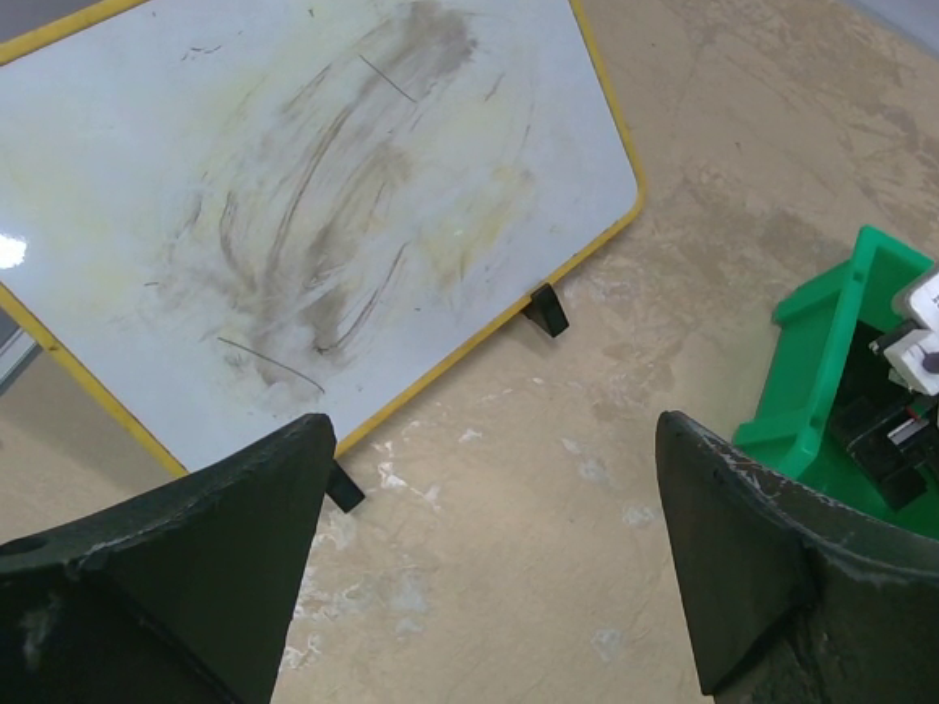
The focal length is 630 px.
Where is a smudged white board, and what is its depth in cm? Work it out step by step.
Position in the image: (286, 177)
Edge pixels: (32, 313), (591, 65)
Size in pixels = sqrt((591 - 32)**2 + (313 - 65)**2) = 612 px
Actual size ~ 28.6 cm
Distance = focal length * actual size / size in pixels = 630 * 28.6 / 612 = 29.4 cm
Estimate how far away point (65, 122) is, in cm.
22.9
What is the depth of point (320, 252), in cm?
29.2
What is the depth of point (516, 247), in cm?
35.0
